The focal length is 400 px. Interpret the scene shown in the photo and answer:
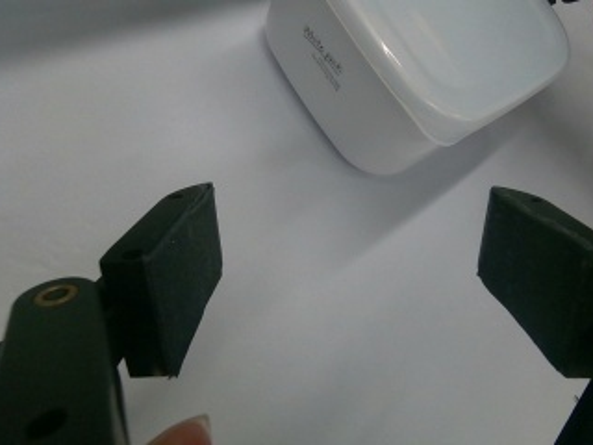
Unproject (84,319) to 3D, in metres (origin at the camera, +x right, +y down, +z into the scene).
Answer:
(-0.034, 0.016, 0.067)

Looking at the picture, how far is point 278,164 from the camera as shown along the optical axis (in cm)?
18.5

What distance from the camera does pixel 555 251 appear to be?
7.8 centimetres

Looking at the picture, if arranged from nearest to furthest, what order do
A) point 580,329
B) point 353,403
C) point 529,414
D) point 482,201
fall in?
point 580,329 → point 353,403 → point 529,414 → point 482,201

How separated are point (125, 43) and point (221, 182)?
0.074 m

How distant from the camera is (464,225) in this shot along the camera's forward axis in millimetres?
214

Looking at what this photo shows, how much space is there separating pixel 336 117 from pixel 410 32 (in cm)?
4.9

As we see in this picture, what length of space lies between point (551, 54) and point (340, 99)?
105 millimetres

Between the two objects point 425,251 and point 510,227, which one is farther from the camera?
point 425,251

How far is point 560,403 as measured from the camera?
19.6 centimetres

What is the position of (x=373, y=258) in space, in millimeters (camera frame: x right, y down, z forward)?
(36, 17, 186)

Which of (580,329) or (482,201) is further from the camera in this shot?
(482,201)

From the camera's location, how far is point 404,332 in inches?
7.02

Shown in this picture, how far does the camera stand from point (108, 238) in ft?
0.489

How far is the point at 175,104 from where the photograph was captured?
176 millimetres

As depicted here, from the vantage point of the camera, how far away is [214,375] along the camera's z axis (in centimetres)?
14.6

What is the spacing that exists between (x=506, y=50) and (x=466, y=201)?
81 millimetres
